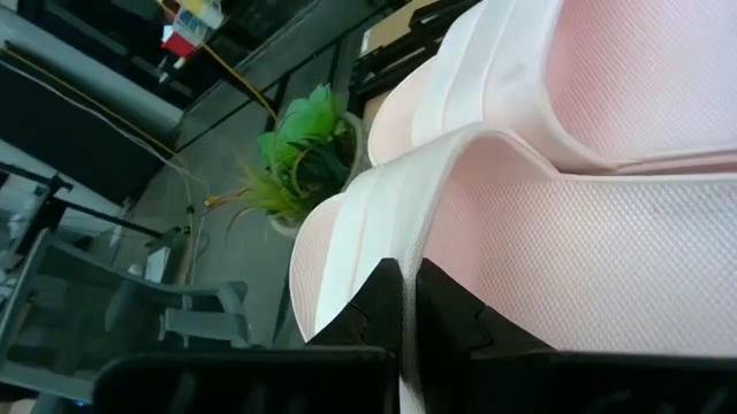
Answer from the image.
* **the point at (93, 109) camera depth:** 3.8 m.
* **more remote of the point at (159, 263) and the point at (59, 386):** The point at (159, 263).
* **depth to the point at (33, 254):** 1.0 m.
